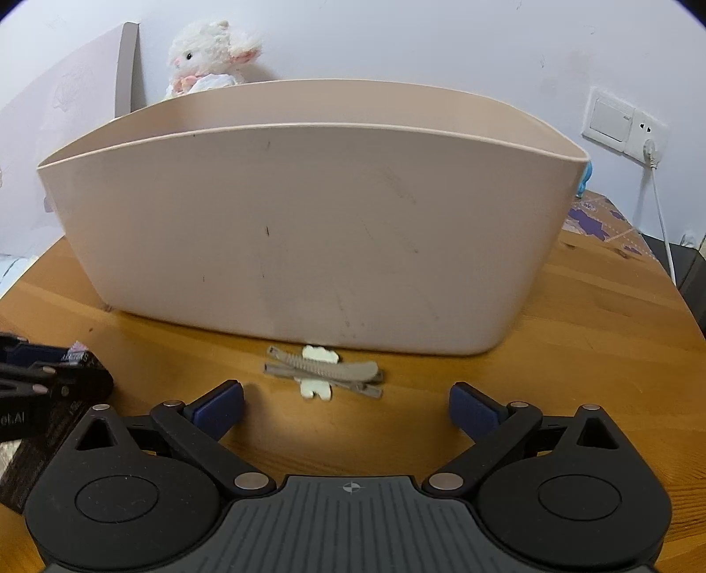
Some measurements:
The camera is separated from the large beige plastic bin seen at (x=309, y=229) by 11.1 cm.
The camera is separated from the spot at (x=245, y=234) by 11.6 cm.
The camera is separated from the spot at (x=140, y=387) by 15.3 cm.
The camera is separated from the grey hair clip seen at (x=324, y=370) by 16.0 cm.
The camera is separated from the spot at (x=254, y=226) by 11.2 cm.
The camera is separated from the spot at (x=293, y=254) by 12.1 cm.
